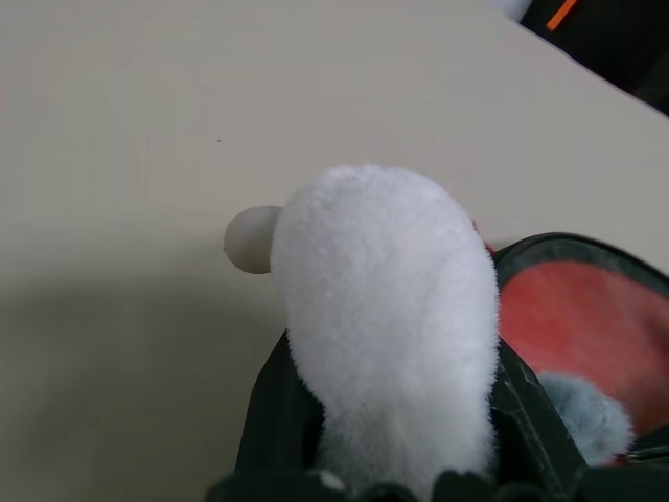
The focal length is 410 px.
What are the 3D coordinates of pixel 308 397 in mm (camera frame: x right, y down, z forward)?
(-4, 23, 66)

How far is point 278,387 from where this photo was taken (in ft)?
0.225

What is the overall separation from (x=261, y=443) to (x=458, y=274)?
0.128 feet

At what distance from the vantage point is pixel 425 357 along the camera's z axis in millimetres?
58

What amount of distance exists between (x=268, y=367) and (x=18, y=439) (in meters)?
0.078

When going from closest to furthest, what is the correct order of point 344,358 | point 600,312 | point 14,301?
point 344,358, point 14,301, point 600,312

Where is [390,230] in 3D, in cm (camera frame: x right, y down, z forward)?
(0.8, -0.3, 6.2)

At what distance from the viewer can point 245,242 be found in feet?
0.296

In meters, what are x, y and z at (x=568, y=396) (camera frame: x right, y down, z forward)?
(0.050, 0.031, 0.087)

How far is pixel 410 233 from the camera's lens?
6.3cm

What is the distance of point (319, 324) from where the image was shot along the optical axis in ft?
0.202

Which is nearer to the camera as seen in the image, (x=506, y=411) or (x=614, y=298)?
(x=506, y=411)

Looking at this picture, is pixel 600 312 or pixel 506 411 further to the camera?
pixel 600 312

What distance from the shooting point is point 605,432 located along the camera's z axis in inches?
3.31

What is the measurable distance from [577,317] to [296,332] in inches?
5.69

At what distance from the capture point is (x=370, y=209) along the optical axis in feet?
0.209

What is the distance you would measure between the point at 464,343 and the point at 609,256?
165 millimetres

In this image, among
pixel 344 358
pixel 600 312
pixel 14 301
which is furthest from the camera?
pixel 600 312

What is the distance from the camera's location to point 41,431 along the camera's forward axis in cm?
10.4

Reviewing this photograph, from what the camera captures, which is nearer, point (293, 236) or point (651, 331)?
point (293, 236)

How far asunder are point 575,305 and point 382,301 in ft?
0.469

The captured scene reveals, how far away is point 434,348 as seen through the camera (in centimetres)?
5.8

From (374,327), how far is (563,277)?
0.146 meters
